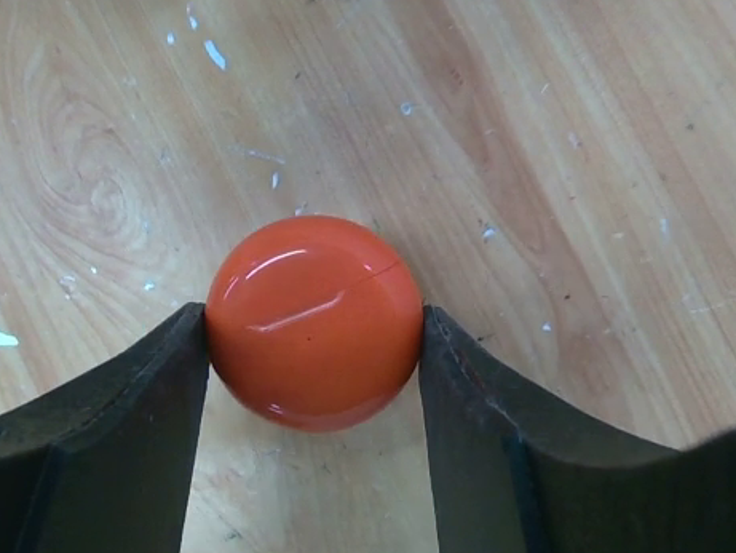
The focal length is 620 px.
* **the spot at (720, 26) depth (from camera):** 16 centimetres
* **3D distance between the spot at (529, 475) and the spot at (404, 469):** 11 centimetres
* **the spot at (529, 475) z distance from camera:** 7 centimetres
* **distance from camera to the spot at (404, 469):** 17 centimetres
